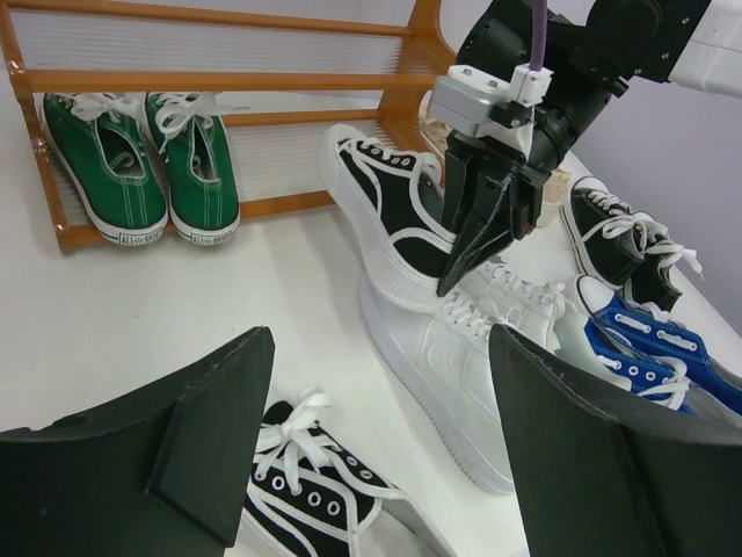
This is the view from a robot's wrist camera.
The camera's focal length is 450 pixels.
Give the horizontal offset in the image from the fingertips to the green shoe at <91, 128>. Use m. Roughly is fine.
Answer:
0.27 metres to the left.
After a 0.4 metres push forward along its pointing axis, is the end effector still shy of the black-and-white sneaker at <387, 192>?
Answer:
Nope.
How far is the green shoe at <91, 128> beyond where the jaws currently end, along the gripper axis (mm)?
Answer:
Roughly 299 millimetres.
